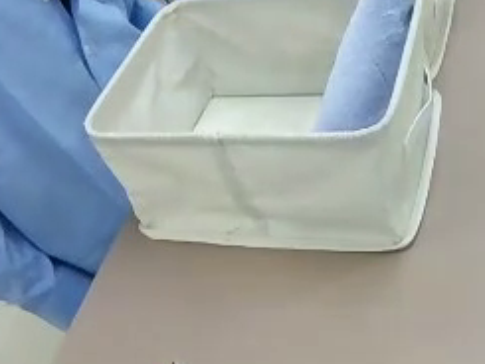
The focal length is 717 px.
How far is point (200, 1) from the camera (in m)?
0.738
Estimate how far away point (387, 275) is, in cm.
61.0
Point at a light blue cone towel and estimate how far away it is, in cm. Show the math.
Location: (368, 38)
Endpoints: (347, 31), (404, 47)
Size in pixels = sqrt((404 - 347)^2 + (47 - 31)^2) = 59 px
Physical size: about 5.4 cm
Distance from the camera = focal length * physical size / size in pixels = 717 * 5.4 / 59 = 65.6 cm
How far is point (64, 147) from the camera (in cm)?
66.9
